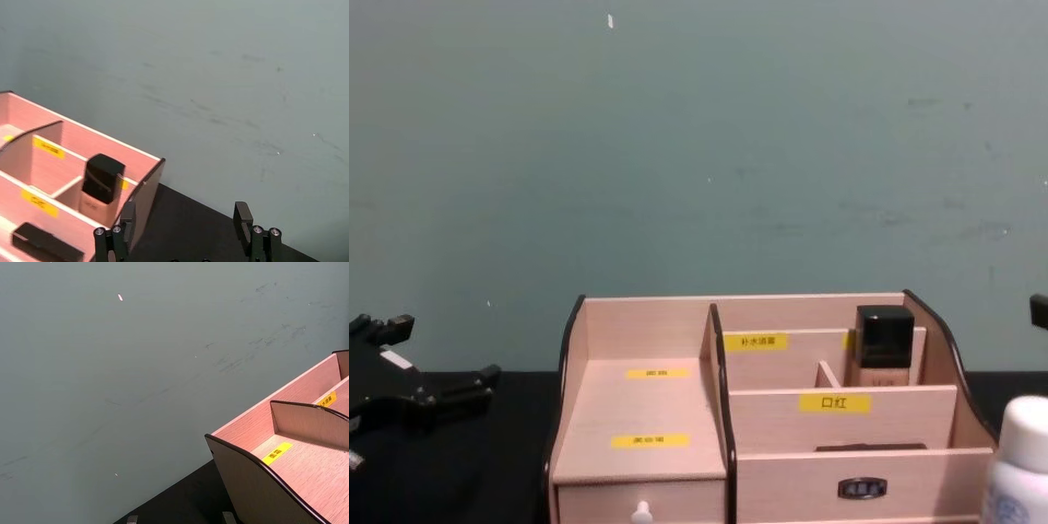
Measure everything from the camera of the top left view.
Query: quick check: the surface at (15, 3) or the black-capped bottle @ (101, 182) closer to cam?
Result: black-capped bottle @ (101, 182)
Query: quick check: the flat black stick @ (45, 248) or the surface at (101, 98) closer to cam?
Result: flat black stick @ (45, 248)
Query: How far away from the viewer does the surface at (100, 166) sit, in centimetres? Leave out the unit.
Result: 25.8
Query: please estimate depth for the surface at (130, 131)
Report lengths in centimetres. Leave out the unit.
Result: 52.3
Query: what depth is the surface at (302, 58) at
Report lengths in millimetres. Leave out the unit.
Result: 372
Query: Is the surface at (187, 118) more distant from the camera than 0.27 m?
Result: yep
